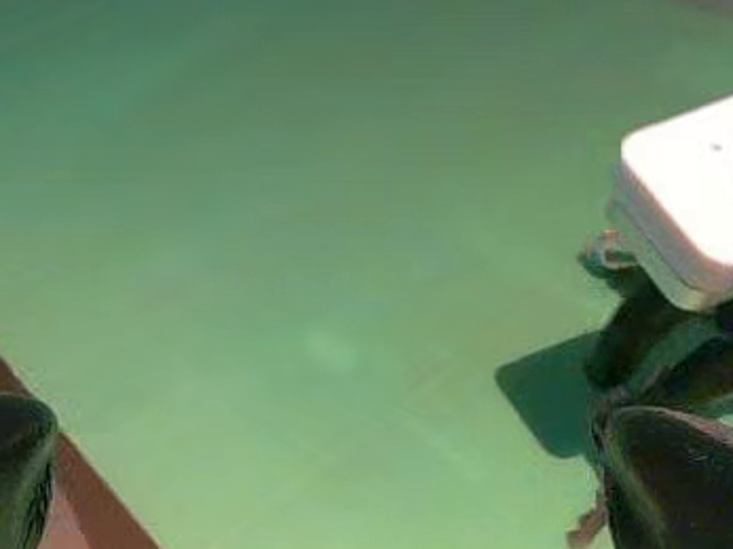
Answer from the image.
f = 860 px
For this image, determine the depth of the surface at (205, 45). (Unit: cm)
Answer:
51.4
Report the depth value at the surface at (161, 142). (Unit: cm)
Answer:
44.3
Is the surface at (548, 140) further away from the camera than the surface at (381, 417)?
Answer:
yep
